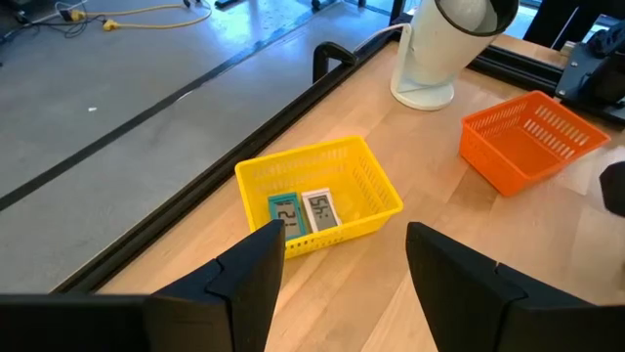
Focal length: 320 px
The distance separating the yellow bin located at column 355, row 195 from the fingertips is 287 mm.
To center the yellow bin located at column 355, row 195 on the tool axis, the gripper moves 39 mm to the right and 98 mm down.
